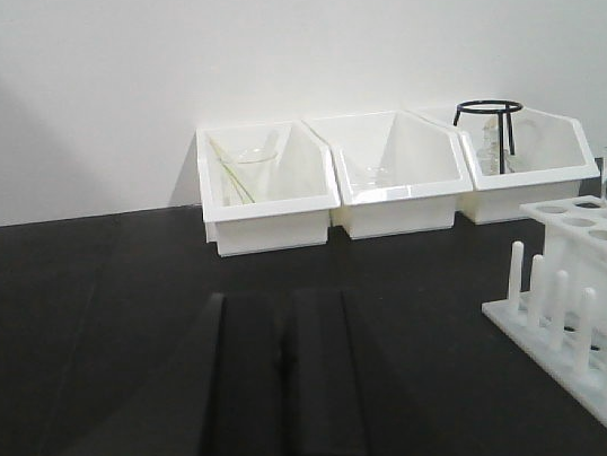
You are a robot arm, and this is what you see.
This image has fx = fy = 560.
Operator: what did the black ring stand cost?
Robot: can't tell from the photo
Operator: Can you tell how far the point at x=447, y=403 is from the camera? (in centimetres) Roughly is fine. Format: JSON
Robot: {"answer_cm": 40}
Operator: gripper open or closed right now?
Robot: looks closed, though it's dark and blurry
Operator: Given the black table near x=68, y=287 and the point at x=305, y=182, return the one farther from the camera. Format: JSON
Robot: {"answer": "point at x=305, y=182"}
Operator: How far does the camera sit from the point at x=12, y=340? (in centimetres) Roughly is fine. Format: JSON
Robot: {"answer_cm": 50}
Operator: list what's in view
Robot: white bins, black ring stand, white rack with pegs and holes, black tabletop, dark gripper fingers, white wall
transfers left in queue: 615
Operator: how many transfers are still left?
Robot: 615 transfers
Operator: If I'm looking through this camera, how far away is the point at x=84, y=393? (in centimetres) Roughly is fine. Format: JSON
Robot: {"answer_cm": 43}
